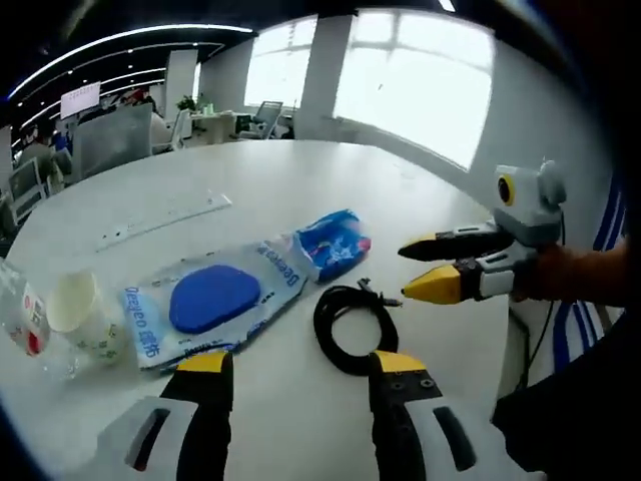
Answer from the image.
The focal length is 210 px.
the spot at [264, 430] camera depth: 13.7 centimetres
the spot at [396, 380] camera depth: 7.2 centimetres
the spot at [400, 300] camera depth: 27.2 centimetres
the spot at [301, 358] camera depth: 19.8 centimetres
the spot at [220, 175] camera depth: 49.0 centimetres
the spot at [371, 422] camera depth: 15.1 centimetres
